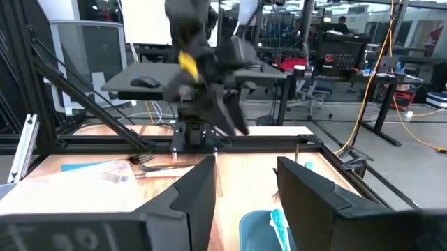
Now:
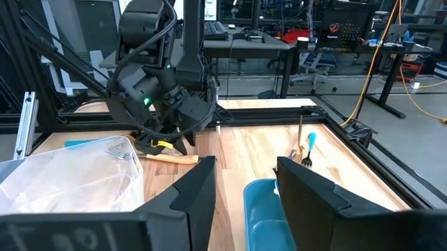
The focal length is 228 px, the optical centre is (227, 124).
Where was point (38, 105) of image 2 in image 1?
[38, 127]
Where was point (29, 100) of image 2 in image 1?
[30, 122]
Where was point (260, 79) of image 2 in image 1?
[258, 103]
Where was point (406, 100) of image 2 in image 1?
[400, 128]
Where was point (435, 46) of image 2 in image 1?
[426, 77]
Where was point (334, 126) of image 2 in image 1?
[330, 156]
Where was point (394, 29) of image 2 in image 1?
[386, 61]
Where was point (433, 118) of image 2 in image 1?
[428, 147]
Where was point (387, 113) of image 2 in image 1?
[383, 140]
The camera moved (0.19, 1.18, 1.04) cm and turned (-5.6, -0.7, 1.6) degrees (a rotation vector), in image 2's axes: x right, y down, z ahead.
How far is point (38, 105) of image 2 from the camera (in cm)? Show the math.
In image 1: (38, 127)
Lens distortion: small
Without the rotation = (38, 127) rotated by (5.6, 0.7, -1.6) degrees = (42, 110)
Disparity in y = 110 - 105 = 5 px, too small to triangulate
Depth by eye ~ 50.6 cm
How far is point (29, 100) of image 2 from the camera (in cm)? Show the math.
In image 1: (30, 122)
Lens distortion: small
Without the rotation = (30, 122) rotated by (5.6, 0.7, -1.6) degrees = (34, 105)
Disparity in x = 34 - 29 = 5 px, too small to triangulate
Depth by eye ~ 49.5 cm
